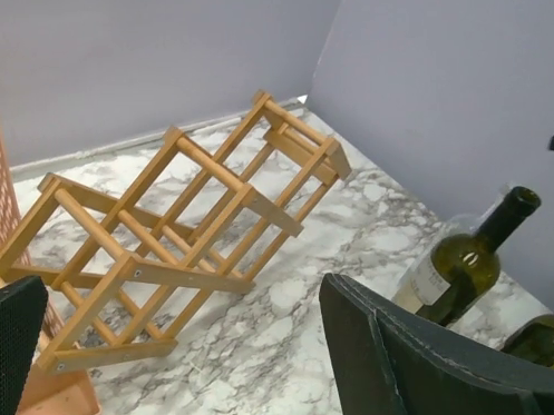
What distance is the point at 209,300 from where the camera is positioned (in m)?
0.660

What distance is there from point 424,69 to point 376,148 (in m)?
0.189

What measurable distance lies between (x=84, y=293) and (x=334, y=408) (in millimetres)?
348

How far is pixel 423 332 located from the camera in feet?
0.329

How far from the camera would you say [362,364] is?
116 mm

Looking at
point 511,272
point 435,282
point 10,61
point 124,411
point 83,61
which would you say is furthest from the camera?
point 511,272

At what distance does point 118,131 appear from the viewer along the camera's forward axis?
836mm

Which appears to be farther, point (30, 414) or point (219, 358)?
point (219, 358)

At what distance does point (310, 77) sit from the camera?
1127 millimetres

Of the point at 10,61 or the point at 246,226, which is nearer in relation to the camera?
the point at 10,61

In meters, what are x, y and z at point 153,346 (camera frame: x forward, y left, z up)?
(0.532, 0.141, -0.159)

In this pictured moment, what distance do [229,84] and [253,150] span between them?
14.2 cm

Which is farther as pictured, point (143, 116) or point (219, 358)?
point (143, 116)

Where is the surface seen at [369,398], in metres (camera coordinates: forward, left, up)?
(0.112, -0.021, -0.043)

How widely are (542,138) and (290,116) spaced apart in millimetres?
455

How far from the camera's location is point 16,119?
0.682 metres

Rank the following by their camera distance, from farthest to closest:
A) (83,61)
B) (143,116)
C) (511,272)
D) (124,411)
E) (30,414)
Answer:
(511,272) → (143,116) → (83,61) → (124,411) → (30,414)

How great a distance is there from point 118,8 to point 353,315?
688 mm

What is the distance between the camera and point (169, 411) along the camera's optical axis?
535 mm

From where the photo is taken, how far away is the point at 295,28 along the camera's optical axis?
97.8 centimetres

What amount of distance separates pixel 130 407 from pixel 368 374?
488mm

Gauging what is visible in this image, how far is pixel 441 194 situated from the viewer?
98.9 centimetres

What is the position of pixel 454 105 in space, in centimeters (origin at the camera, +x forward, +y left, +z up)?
(92.1, -31.1, 18.2)
